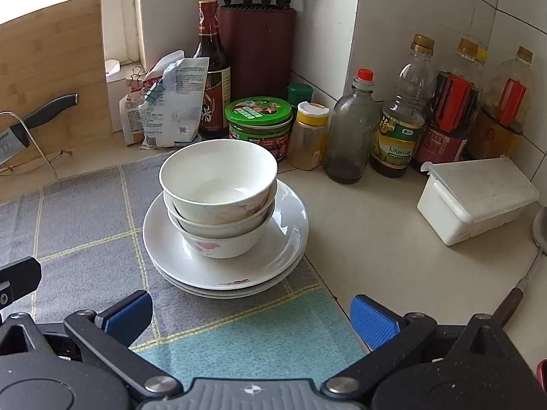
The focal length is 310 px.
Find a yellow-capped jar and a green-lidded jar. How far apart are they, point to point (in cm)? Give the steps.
Yellow-capped jar: pixel (311, 134), depth ≈ 43.7 cm
Green-lidded jar: pixel (259, 122), depth ≈ 42.2 cm
Offset across the image ≈ 7.8 cm
Depth offset = 43.7 - 42.2 = 1.5 cm
Distance = √(offset across the image² + depth offset²) = √(7.8² + 1.5²) = 7.9 cm
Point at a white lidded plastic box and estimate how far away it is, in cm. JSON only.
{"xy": [474, 196], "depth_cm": 33.5}
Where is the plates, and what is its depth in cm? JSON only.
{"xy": [284, 246], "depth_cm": 32.3}
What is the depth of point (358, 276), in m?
0.341
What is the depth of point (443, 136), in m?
0.419
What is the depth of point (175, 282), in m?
0.285
